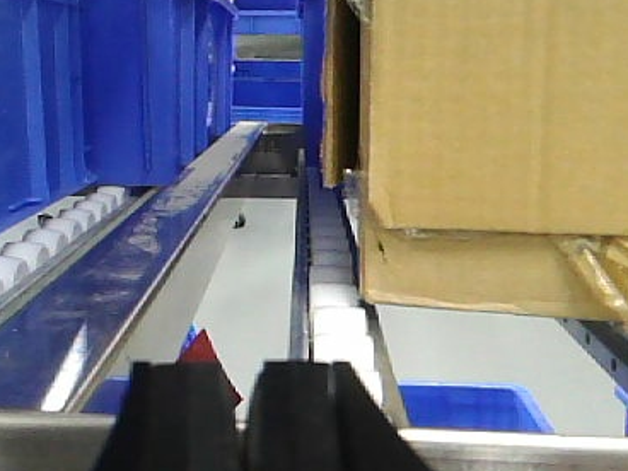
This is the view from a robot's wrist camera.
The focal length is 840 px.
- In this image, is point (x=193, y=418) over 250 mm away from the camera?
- no
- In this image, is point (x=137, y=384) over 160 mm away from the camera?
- no
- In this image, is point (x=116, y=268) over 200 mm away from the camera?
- yes
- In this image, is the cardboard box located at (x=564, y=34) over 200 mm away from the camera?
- yes
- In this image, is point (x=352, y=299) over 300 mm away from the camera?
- yes
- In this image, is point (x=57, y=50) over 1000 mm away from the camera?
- no
